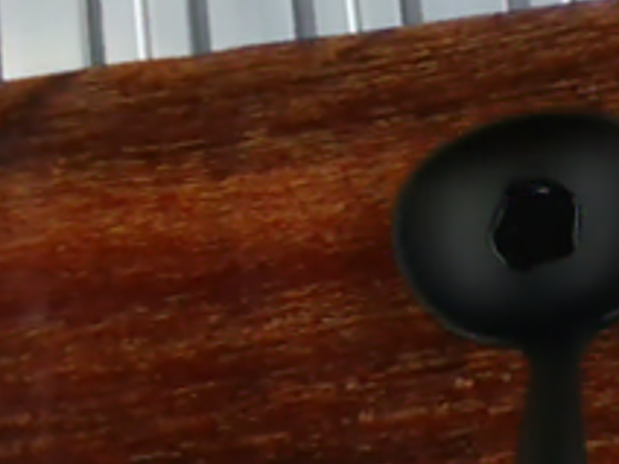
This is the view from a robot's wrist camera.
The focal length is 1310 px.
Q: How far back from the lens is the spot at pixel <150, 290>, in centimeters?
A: Roughly 50.0 centimeters from the viewpoint.
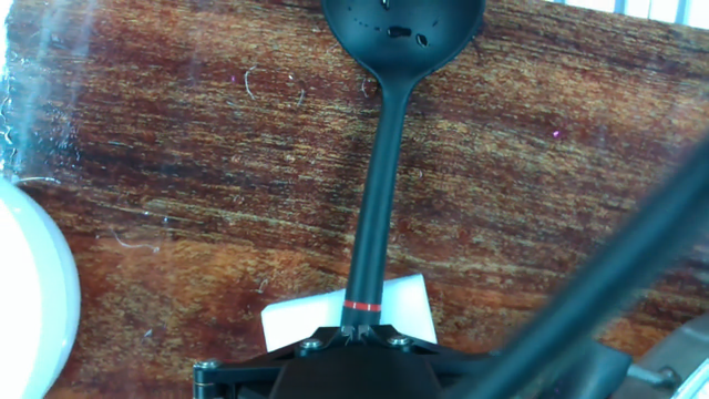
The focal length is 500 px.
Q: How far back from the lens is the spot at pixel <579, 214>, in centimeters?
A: Roughly 32.5 centimeters from the viewpoint.
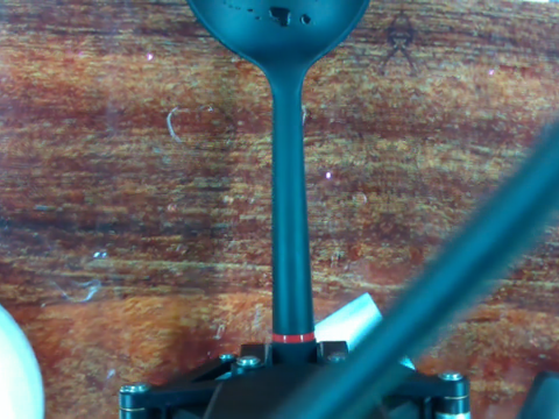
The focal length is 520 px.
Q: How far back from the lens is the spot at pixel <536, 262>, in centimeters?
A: Roughly 32.9 centimeters from the viewpoint.
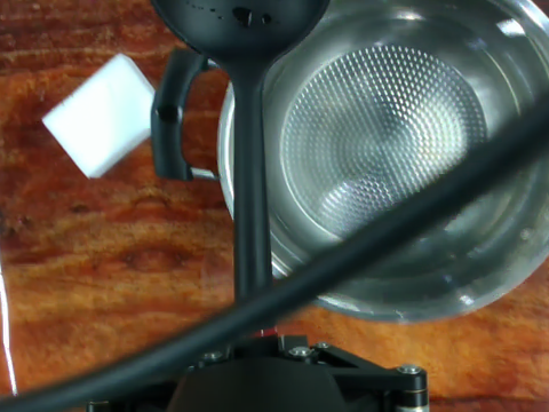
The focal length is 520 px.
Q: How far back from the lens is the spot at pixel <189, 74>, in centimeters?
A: Roughly 40.3 centimeters from the viewpoint.
